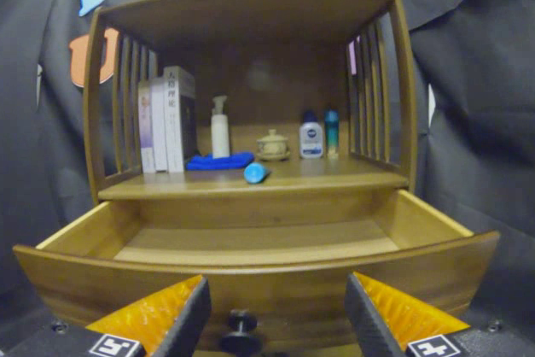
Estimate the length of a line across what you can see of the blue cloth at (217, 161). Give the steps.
Actual size ≈ 15.7 cm
Opposite edges: (186, 164), (252, 159)
Size in pixels = √((252 - 186)² + (164 - 159)²) = 66 px
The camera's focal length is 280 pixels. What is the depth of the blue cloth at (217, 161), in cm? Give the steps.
Distance from the camera = focal length × actual size / size in pixels = 280 × 15.7 / 66 = 66.6 cm
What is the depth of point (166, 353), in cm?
6.9
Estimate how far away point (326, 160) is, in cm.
68.6
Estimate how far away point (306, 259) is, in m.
0.40
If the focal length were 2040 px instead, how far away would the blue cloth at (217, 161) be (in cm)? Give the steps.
Distance from the camera = focal length × actual size / size in pixels = 2040 × 15.7 / 66 = 485.3 cm
